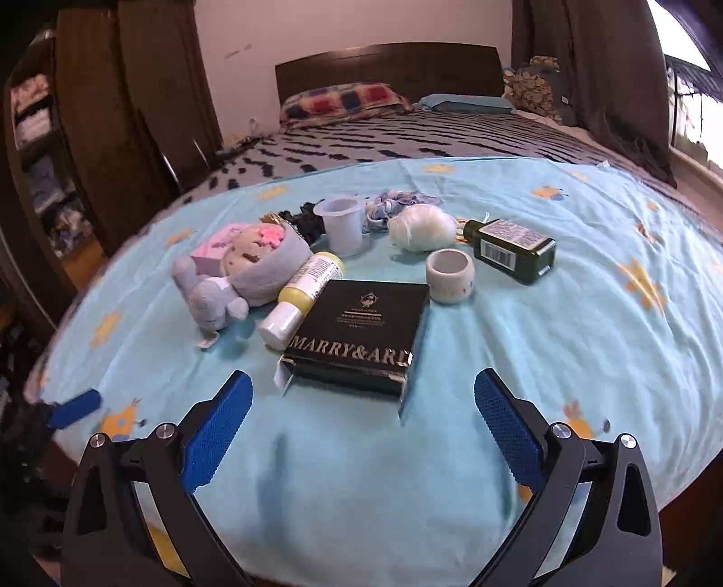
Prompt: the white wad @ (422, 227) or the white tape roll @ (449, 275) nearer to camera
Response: white tape roll

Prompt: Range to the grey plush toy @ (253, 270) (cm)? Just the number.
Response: 19.2

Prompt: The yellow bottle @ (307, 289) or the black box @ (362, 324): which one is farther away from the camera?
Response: yellow bottle

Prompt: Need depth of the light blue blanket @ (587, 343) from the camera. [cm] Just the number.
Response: 12.6

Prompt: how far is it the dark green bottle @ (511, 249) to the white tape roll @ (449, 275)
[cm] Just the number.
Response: 5.8

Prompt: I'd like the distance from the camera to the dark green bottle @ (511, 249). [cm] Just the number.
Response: 17.9

